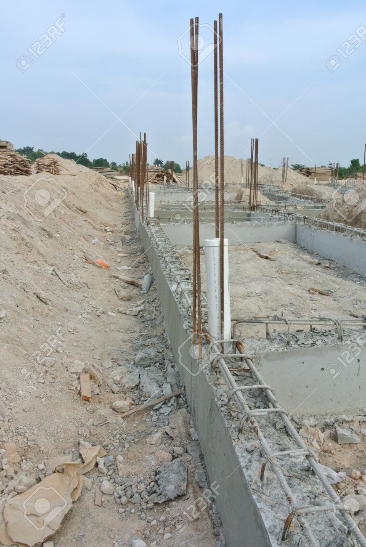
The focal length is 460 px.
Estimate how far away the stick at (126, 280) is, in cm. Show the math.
Opposite edges: (111, 274), (142, 283)
True span ~ 38.7 cm
Apparent span = sqrt((142 - 111)**2 + (283 - 274)**2) = 32 px
Depth = focal length * true span / apparent span = 460 * 38.7 / 32 = 556.3 cm
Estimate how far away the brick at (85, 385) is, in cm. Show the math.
Opposite edges: (84, 372), (86, 400)
True span ~ 16.3 cm
Apparent span = sqrt((86 - 84)**2 + (400 - 372)**2) = 28 px
Depth = focal length * true span / apparent span = 460 * 16.3 / 28 = 267.8 cm
